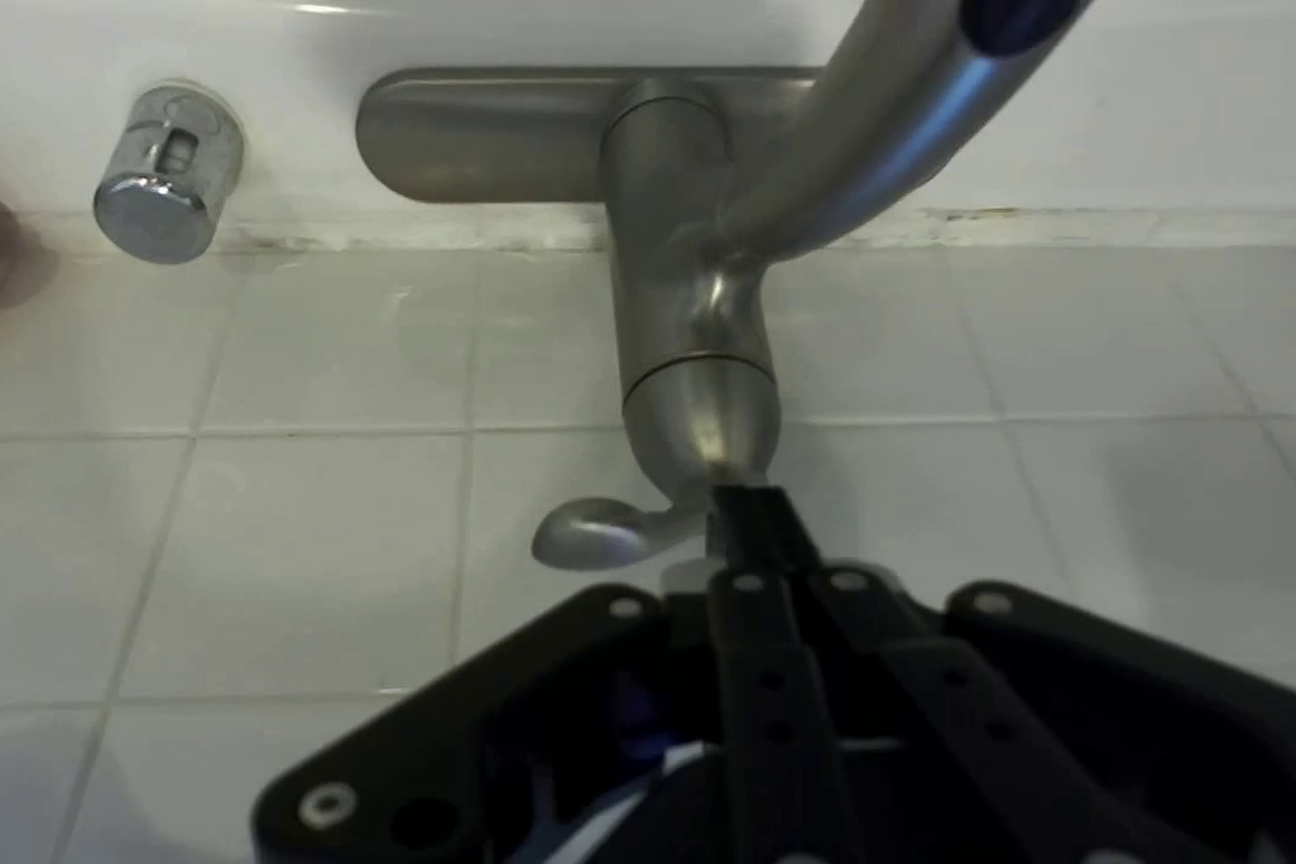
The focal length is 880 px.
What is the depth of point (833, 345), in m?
0.40
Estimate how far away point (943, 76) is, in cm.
15.6
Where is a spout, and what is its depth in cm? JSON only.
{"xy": [934, 61], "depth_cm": 15.4}
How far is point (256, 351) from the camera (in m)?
0.39
